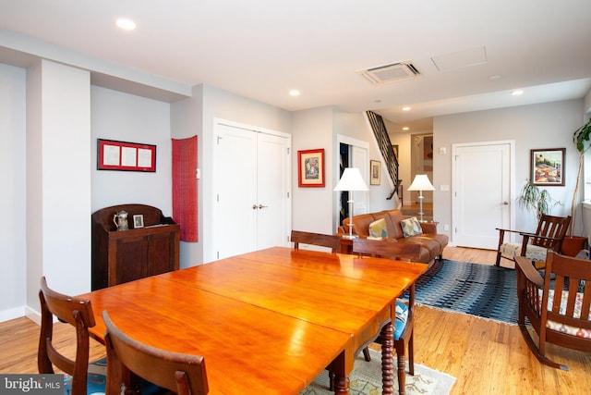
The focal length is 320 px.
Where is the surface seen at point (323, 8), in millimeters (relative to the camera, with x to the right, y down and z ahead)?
(193, -1288, 2201)

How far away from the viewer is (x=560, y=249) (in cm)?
434

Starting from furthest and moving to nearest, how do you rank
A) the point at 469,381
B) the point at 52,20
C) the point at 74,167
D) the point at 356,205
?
the point at 356,205, the point at 74,167, the point at 52,20, the point at 469,381

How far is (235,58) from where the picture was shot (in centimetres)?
304

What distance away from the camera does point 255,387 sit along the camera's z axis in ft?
2.52

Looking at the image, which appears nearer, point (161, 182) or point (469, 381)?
point (469, 381)

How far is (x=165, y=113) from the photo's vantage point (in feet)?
13.4

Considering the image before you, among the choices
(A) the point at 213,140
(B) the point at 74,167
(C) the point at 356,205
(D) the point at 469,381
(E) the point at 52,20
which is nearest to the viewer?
(D) the point at 469,381

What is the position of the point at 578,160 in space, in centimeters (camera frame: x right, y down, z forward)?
(459, -60, 522)

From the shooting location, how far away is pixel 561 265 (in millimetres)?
1942

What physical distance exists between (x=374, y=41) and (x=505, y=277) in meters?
3.47

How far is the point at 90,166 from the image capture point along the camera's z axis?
326cm

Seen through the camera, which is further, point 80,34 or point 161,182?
point 161,182

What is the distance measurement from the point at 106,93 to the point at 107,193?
1089 mm

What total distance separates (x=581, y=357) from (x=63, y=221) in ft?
13.8

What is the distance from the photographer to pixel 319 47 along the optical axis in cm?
280

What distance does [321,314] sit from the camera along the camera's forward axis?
1198mm

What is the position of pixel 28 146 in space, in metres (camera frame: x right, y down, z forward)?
(-2.45, -0.47, 2.95)

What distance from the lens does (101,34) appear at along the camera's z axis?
8.39 feet

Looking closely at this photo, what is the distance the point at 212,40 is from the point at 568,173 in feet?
19.3

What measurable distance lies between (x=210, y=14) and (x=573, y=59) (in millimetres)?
3356

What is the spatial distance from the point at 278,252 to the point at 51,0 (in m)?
2.24

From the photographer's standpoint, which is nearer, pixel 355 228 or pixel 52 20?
pixel 52 20
